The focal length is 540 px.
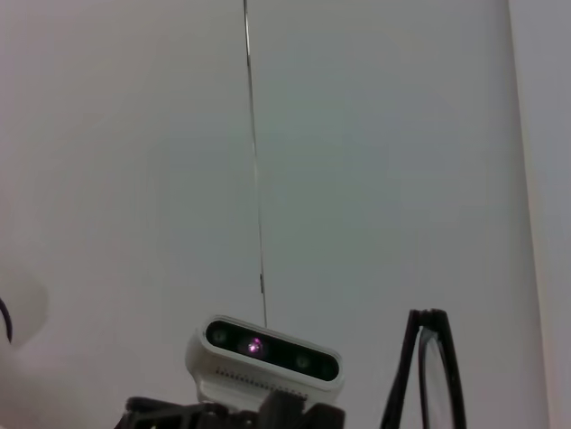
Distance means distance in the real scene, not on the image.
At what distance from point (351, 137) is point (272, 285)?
23.3 cm

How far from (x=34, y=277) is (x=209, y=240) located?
22.7cm

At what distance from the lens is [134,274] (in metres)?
0.727

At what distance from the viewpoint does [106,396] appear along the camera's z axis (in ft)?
2.300

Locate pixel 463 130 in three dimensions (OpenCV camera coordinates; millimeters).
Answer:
(253, -120, 780)

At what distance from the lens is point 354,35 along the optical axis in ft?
2.542

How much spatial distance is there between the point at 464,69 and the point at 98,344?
62.8cm

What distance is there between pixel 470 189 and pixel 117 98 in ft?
1.649

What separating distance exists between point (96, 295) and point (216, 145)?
0.252 m

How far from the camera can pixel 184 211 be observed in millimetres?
738

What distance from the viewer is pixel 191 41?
2.483ft

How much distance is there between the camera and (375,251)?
2.469 feet

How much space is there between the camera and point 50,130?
734 mm

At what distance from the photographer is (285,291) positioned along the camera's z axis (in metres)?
0.737

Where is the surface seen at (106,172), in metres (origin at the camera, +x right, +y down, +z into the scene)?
(-0.238, -0.057, 0.735)

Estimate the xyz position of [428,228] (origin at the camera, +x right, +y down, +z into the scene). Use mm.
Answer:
(200, 19, 762)

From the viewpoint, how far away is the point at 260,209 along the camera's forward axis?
74.6cm

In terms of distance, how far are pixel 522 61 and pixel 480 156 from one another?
5.91 inches
